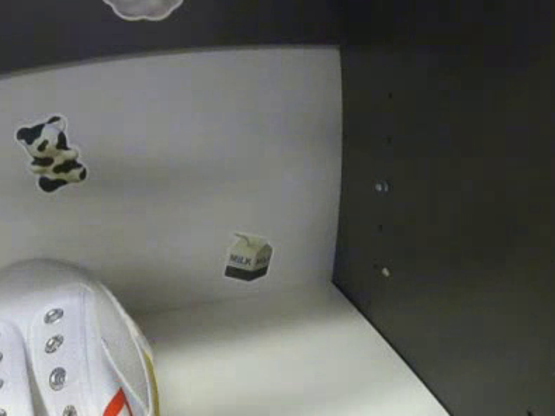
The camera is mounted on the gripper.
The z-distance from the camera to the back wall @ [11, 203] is 0.258 meters.
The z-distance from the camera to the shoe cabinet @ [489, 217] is 0.213 meters.
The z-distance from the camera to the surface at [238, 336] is 0.308 meters.
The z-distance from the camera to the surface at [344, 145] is 0.336 meters.
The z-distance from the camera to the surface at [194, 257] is 0.330 meters.
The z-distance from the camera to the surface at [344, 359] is 0.293 meters.
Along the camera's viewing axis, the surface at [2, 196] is 0.253 meters out.
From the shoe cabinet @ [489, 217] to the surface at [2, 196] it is 0.290 meters.
